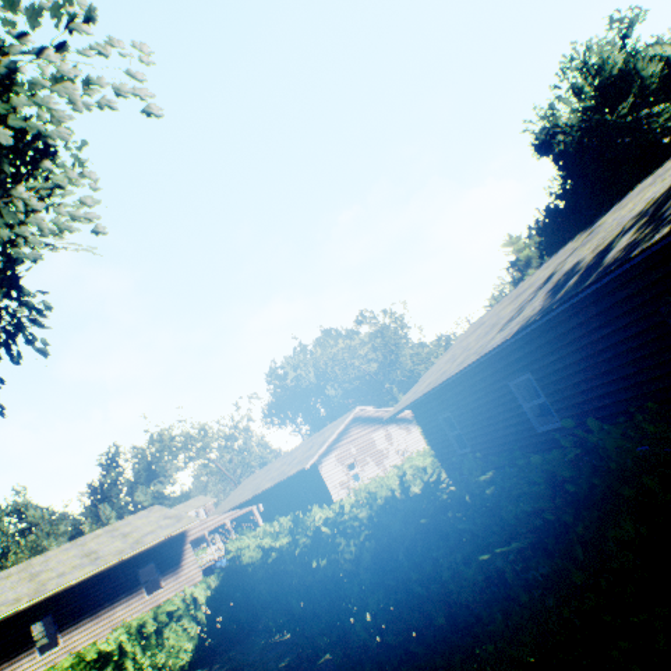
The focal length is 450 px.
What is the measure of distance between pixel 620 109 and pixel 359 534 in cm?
5433

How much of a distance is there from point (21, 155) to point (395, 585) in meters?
12.6

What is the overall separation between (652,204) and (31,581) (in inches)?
1110

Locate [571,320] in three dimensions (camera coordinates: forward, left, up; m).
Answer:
(10.46, -5.27, 0.28)

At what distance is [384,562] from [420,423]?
14.9 m

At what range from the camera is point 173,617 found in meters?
13.5

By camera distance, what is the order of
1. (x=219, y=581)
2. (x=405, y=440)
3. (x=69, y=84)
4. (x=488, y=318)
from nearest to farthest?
(x=69, y=84) < (x=219, y=581) < (x=488, y=318) < (x=405, y=440)

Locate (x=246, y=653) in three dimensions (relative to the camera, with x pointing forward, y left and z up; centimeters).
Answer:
(1236, 266, -948)

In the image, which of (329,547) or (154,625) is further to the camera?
(154,625)

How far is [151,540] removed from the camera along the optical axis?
22174 millimetres

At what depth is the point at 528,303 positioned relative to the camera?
40.5ft

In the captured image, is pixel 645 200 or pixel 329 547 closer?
pixel 329 547

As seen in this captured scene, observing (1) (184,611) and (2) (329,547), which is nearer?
(2) (329,547)

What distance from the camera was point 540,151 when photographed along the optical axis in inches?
2414

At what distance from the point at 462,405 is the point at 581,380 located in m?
5.37

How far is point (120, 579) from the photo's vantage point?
2147 cm

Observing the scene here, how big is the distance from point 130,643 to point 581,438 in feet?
50.0

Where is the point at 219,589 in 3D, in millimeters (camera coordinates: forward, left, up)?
(14410, 3986, -8749)

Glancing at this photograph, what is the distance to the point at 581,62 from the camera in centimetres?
5047

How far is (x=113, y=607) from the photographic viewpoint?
815 inches

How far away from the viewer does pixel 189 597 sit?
46.2 ft

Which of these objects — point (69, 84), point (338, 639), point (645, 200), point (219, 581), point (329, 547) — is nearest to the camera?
point (329, 547)

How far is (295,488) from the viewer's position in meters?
30.8
